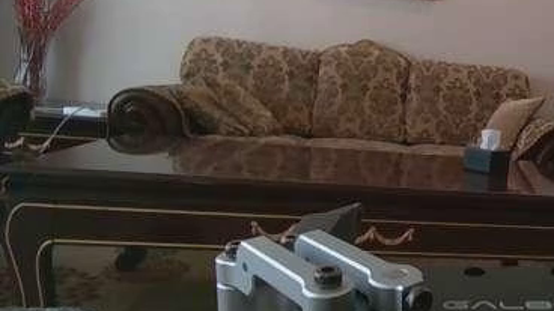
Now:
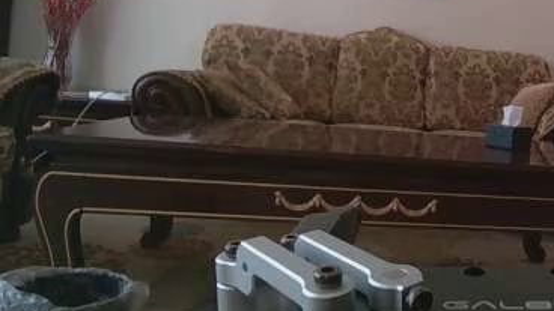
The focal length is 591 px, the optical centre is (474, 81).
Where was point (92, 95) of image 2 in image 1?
[67, 111]
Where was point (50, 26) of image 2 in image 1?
[24, 38]
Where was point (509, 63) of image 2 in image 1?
[490, 78]
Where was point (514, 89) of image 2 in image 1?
[494, 104]
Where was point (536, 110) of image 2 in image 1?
[516, 127]
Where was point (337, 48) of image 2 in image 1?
[318, 62]
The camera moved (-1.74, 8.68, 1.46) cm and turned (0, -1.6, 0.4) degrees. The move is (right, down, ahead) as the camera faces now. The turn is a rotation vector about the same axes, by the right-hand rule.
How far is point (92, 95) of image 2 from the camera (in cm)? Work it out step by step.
Match in image 1: (67, 111)
Lens distortion: too large to triangulate
Depth ≈ 270.9 cm
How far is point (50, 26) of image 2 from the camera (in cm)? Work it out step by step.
Match in image 1: (24, 38)
Lens distortion: too large to triangulate
Depth ≈ 321.2 cm
